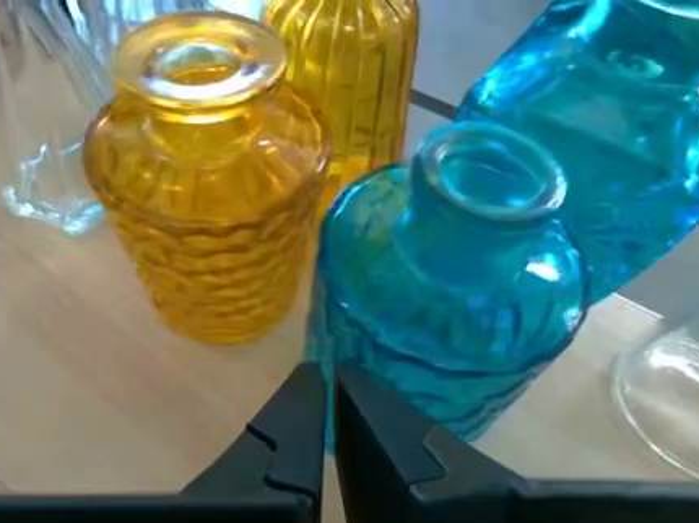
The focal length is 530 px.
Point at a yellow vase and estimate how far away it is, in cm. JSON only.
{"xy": [207, 145], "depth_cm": 13.7}
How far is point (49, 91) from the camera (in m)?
0.199
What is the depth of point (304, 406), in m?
0.081
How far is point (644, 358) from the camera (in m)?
0.200
